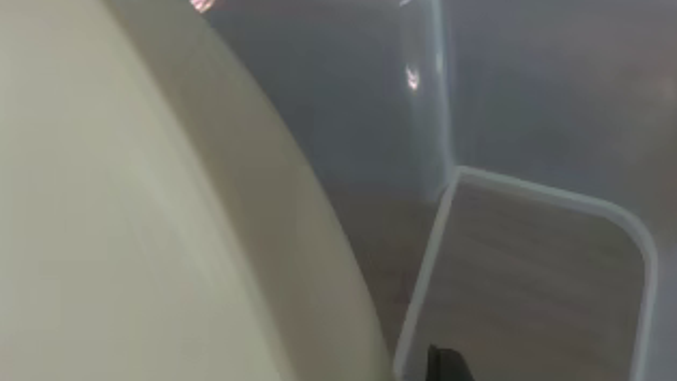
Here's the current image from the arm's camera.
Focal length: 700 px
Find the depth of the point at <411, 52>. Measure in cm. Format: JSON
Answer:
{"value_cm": 19}
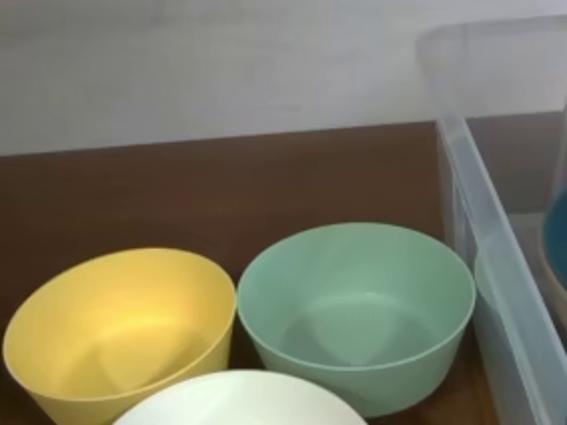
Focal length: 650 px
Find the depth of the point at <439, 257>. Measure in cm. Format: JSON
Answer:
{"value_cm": 35}
